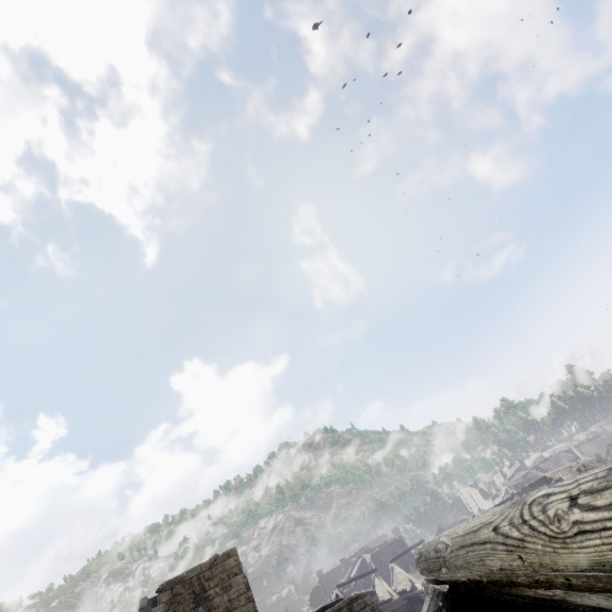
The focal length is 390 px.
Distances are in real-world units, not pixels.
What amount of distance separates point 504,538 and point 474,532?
0.53m

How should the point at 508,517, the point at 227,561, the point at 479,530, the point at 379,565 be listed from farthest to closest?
1. the point at 379,565
2. the point at 227,561
3. the point at 479,530
4. the point at 508,517

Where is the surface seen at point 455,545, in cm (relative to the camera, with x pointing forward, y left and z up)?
(325, -119, -194)

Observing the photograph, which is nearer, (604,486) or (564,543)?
(604,486)

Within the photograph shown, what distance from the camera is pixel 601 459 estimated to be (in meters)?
38.6

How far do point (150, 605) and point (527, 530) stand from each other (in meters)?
28.0

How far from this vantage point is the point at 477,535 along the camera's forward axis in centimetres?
278

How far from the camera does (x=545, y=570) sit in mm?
2018

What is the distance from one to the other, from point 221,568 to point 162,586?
2968 millimetres

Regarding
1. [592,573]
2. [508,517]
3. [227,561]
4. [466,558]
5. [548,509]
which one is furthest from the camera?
[227,561]

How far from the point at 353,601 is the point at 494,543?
2307cm

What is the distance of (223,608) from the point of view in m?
18.8

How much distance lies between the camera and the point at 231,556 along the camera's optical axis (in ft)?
66.1

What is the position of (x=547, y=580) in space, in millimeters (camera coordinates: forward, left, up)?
(2096, -1225, -1416)

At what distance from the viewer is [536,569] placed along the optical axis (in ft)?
6.87

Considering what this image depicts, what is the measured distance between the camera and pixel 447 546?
3.45 metres

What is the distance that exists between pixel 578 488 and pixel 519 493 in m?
49.2

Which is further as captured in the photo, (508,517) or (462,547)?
(462,547)

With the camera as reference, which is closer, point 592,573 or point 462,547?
point 592,573

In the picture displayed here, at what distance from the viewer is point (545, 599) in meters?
4.09

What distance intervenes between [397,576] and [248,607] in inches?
1347

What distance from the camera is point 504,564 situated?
2.44 metres

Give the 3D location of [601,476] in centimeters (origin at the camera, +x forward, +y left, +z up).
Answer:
(158, -112, -66)
